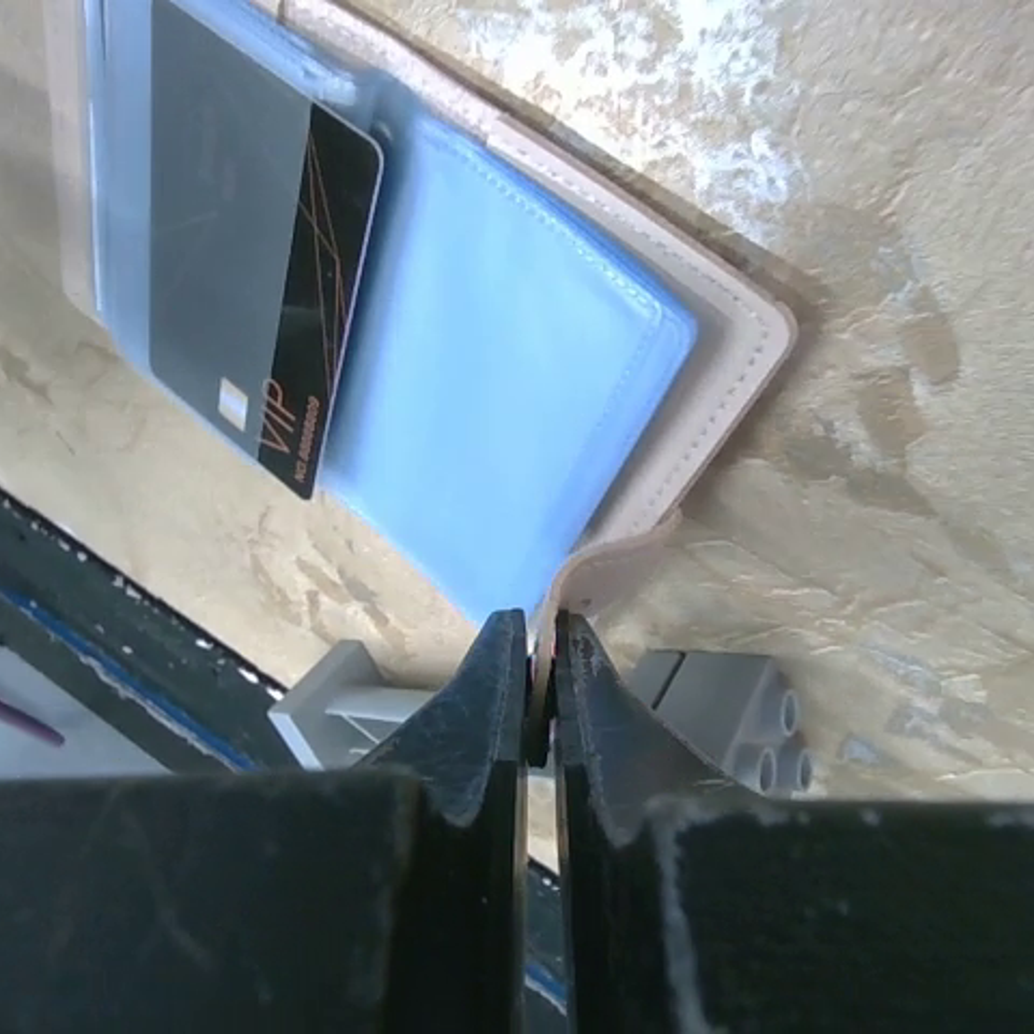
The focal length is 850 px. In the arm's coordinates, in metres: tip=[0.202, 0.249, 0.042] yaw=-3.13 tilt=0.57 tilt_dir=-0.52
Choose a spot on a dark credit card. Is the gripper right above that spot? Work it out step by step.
Dark credit card: at (341, 182)
Spot straight below the gripper: (622, 538)
Gap right in the picture ≈ -0.047 m
Gap up in the picture ≈ 0.068 m
Picture right, in the arm's axes = (cos(yaw), sin(yaw)) = (cos(-3.13), sin(-3.13)) = (-1.000, -0.012)
Picture up, in the arm's axes = (-sin(yaw), cos(yaw)) = (0.012, -1.000)
Move = gap right · picture right + gap up · picture up = -0.047 · (-1.000, -0.012) + 0.068 · (0.012, -1.000) = (0.048, -0.067) m
New position = tip + move = (0.202, 0.249) + (0.048, -0.067) = (0.250, 0.182) m
Distance to move = √(0.048² + (-0.067)²) = 0.082 m
Lined up (within 0.02 m)? 0.082 ≥ 0.02, so no
